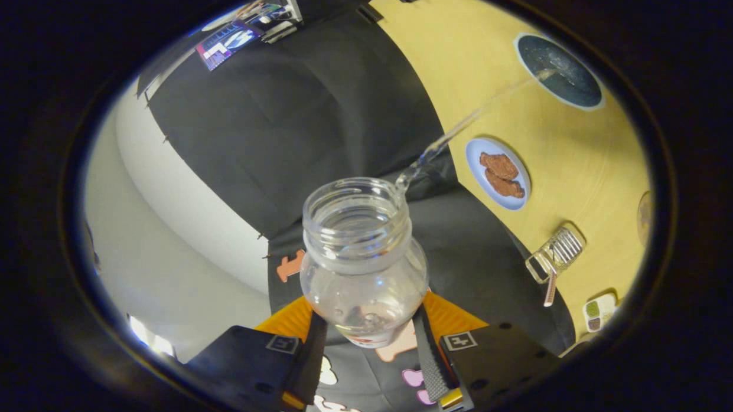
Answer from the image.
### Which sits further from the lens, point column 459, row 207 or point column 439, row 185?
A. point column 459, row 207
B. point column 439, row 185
B. point column 439, row 185

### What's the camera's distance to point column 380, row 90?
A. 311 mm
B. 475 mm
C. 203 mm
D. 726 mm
D. 726 mm

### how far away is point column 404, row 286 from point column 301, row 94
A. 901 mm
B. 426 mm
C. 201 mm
A. 901 mm

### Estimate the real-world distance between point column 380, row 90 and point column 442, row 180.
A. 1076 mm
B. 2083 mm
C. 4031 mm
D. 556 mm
D. 556 mm

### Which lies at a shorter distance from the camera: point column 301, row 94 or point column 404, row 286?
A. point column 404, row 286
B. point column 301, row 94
A. point column 404, row 286

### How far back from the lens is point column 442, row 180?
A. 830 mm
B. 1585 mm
A. 830 mm

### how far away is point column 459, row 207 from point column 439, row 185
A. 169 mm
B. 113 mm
A. 169 mm

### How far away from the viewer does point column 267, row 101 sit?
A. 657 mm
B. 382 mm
A. 657 mm

